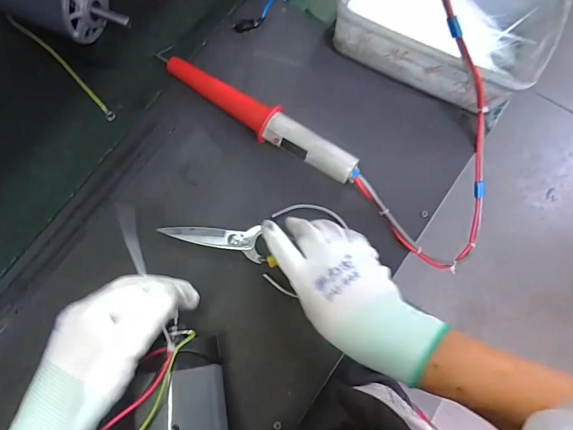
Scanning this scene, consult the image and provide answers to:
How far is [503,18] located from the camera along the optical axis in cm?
52.6

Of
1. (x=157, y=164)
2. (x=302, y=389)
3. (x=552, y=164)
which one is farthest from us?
(x=552, y=164)

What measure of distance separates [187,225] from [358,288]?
0.197 metres

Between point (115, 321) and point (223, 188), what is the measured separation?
0.727 feet

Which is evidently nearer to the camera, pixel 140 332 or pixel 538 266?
pixel 140 332

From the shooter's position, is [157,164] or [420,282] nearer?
[157,164]

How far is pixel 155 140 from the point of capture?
44.7 centimetres

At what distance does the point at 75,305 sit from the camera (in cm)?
25.0

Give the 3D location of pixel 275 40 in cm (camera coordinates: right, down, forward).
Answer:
(-1.8, -21.8, 49.9)

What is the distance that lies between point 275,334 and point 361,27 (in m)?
0.346

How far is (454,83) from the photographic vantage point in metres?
0.460

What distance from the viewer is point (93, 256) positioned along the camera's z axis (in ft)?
1.315

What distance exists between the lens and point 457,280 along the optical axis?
1.243 meters

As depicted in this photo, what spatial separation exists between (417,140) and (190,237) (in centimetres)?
28.8

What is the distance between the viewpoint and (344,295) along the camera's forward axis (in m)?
0.335

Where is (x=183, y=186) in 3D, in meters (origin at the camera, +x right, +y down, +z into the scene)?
(-0.121, -0.032, 0.431)

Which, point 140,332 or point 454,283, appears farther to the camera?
point 454,283

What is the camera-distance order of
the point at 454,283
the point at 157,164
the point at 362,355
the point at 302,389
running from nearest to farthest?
the point at 362,355 < the point at 302,389 < the point at 157,164 < the point at 454,283

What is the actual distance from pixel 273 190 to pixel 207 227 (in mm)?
96

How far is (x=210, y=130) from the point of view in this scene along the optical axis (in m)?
0.453

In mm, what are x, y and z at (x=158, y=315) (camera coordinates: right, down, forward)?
(-96, 75, 268)

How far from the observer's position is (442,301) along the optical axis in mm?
1239

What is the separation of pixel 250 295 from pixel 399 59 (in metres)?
0.312
